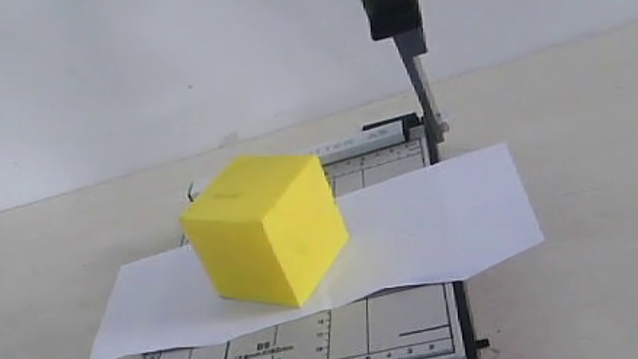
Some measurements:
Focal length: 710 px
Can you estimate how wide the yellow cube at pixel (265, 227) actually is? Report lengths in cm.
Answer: About 8.1 cm.
